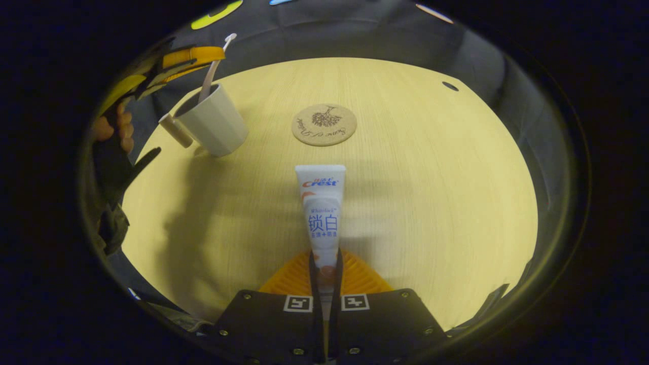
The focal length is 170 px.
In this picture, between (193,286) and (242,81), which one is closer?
(193,286)

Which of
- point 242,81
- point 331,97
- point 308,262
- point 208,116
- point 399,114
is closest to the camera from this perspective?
point 308,262

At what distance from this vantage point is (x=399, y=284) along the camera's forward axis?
14.0 centimetres

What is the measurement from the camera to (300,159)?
0.207 meters

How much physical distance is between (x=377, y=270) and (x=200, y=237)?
0.231 metres

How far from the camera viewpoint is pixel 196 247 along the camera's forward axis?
0.588 feet

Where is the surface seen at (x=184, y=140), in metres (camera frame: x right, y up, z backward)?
(-0.215, 0.104, -0.186)

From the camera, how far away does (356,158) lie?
7.78 inches

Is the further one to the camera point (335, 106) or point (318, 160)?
point (335, 106)

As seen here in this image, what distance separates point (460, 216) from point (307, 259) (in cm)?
18.7

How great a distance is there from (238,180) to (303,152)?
0.099 metres

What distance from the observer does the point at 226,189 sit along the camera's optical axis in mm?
204

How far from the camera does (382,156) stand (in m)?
0.194

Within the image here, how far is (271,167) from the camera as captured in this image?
8.19 inches

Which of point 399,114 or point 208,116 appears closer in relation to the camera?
point 208,116

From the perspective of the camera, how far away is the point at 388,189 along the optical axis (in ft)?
0.581

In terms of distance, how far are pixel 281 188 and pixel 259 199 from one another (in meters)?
0.032

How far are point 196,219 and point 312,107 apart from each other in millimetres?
276

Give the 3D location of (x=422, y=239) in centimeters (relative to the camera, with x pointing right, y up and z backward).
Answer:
(11.2, -5.0, -15.2)

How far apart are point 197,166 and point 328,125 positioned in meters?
0.232

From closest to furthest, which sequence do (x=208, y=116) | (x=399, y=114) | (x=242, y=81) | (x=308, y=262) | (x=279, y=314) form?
(x=279, y=314), (x=308, y=262), (x=208, y=116), (x=399, y=114), (x=242, y=81)

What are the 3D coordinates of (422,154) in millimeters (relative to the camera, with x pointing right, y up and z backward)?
(138, 66, -186)

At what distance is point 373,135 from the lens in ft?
0.681
